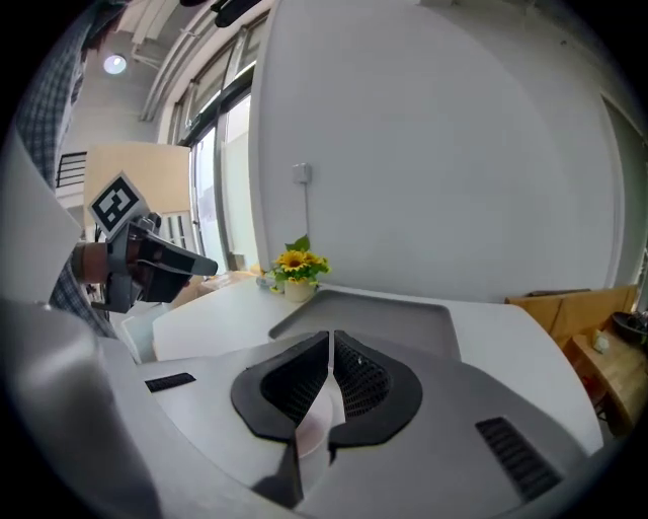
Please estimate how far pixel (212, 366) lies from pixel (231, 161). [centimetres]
181.4 cm
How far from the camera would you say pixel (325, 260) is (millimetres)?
575 mm
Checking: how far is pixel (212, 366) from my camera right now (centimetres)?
23.7 cm
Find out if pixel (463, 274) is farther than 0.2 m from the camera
yes
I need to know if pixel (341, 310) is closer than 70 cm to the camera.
yes
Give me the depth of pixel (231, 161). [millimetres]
1293 mm
